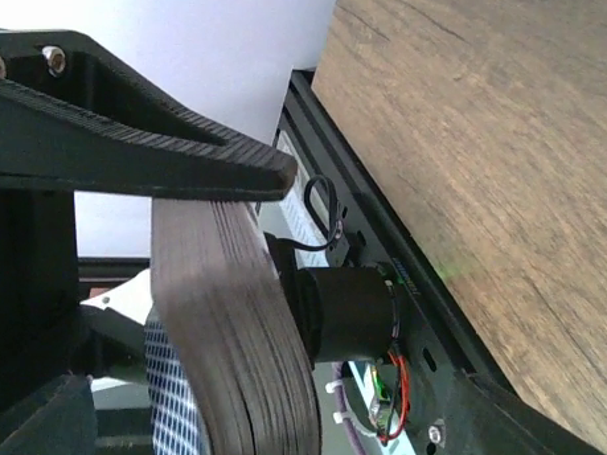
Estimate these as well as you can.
camera-to-spot at pixel (179, 246) distance (centimetres) = 7
viewer distance to the spot at pixel (185, 435) (centimetres) = 8
excess range of the spot at pixel (564, 16) relative to the spot at pixel (102, 93) (centimetres) = 12
distance to the spot at pixel (316, 36) minus distance to the spot at pixel (101, 102) (centimetres) = 42
